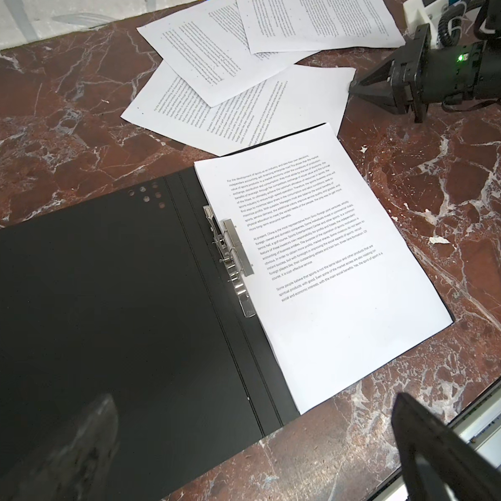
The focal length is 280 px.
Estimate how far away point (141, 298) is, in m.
0.308
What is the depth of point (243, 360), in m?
0.295
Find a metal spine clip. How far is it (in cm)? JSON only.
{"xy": [234, 259], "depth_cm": 33.1}
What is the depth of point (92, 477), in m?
0.083
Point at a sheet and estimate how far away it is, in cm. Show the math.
Pixel: (347, 303)
Opposite edges: (278, 140), (376, 368)
Size in pixels = sqrt((376 - 278)^2 + (368 - 140)^2) = 248 px
True size: about 29.9 cm
Distance from the camera = focal length * true size / size in pixels = 280 * 29.9 / 248 = 33.8 cm
